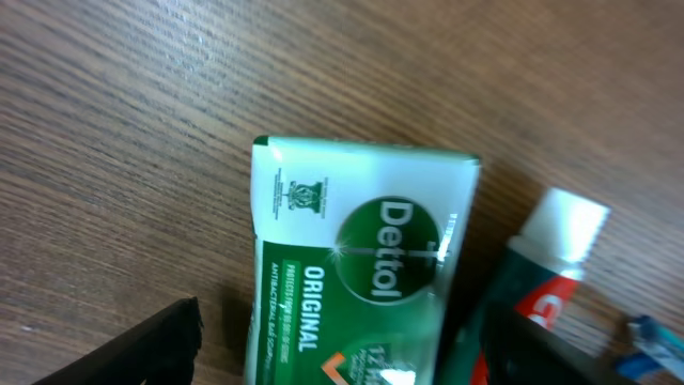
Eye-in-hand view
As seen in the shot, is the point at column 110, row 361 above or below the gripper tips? below
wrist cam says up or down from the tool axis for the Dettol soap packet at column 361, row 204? up
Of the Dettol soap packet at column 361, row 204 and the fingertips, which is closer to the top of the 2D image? the Dettol soap packet at column 361, row 204
